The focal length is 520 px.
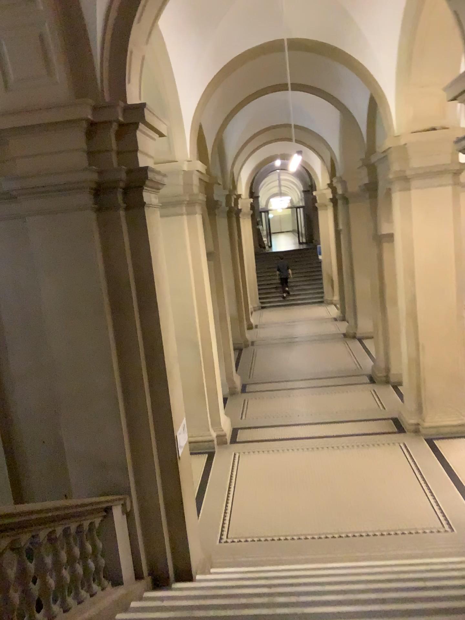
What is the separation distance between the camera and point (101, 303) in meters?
4.27

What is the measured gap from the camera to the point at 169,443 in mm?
4793

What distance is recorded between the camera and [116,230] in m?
4.39

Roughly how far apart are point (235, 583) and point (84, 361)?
89.5 inches

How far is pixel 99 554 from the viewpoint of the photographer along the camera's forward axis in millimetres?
3990

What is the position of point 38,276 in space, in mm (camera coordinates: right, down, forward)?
(-1617, -266, 4301)

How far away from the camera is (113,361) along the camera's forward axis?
4410mm

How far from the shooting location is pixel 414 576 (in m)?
4.14

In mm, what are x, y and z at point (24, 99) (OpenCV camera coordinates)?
(-1609, -1606, 3982)

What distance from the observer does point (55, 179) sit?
4.09m

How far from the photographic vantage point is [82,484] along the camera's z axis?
4527 mm

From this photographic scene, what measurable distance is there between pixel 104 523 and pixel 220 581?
1.20m

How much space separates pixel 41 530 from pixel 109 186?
2623 mm

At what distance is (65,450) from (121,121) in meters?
2.83

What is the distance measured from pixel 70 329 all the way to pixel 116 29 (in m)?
2.43

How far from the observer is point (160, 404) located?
472 centimetres

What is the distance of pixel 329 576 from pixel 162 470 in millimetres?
1696

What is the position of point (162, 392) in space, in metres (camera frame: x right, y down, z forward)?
(-0.65, 0.77, 4.72)
